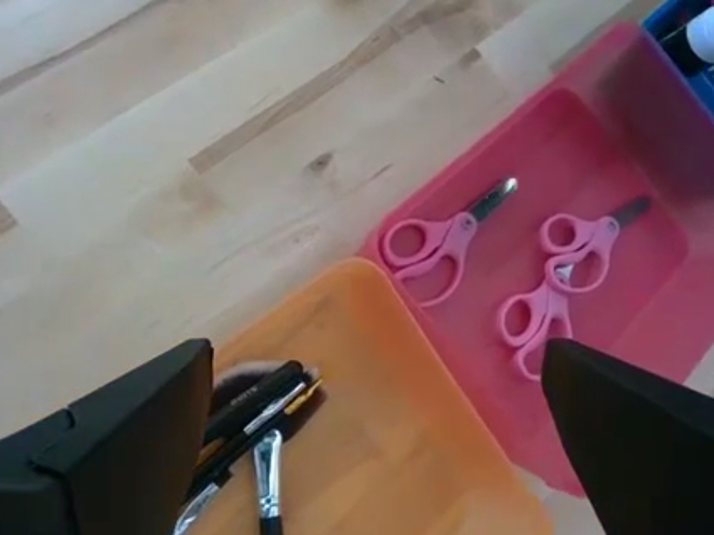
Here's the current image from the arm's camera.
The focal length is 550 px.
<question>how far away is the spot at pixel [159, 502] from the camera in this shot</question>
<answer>About 8.1 cm</answer>
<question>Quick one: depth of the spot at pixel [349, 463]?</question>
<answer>About 31.9 cm</answer>
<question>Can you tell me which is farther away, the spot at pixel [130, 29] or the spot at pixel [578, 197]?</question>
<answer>The spot at pixel [578, 197]</answer>
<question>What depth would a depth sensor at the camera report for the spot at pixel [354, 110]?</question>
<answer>About 36.3 cm</answer>
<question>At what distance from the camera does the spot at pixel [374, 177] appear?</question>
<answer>About 35.9 cm</answer>
